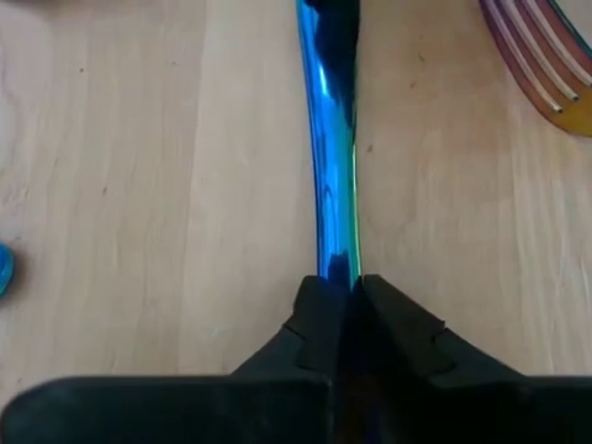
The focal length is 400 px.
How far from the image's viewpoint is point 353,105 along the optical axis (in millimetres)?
116

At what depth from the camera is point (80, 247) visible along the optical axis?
0.113 m

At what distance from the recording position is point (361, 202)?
0.112 m

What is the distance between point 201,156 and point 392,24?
7.1 centimetres

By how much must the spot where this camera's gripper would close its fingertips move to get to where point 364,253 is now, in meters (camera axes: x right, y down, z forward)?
(0.002, -0.011, 0.001)

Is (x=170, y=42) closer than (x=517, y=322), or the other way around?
(x=517, y=322)

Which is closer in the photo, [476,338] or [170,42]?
[476,338]

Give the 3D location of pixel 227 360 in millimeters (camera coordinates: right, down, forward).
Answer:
(-18, 36, 106)

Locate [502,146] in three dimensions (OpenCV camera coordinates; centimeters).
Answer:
(6.1, -2.2, 11.4)

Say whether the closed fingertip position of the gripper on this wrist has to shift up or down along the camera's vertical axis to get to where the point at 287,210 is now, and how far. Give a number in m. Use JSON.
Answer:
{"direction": "up", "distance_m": 0.023}

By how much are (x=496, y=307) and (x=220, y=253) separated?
0.077 m

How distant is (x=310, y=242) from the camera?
111 mm

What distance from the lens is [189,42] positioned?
0.124 m

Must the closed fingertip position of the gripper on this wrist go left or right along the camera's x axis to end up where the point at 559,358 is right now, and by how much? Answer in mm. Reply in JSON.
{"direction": "right", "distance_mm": 54}

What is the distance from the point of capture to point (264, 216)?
11.3 centimetres

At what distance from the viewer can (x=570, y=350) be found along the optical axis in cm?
10.2

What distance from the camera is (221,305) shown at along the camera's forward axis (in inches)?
4.28

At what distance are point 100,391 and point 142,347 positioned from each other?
3.08 inches

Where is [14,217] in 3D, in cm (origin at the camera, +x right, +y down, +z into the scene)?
(-7.9, -0.1, 11.6)

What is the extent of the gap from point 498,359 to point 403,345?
0.172 feet

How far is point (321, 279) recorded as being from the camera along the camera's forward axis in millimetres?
104

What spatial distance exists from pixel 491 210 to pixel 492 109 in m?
0.031

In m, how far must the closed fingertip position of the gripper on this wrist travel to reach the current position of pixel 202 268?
0.043

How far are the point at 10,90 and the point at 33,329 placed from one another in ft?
0.232
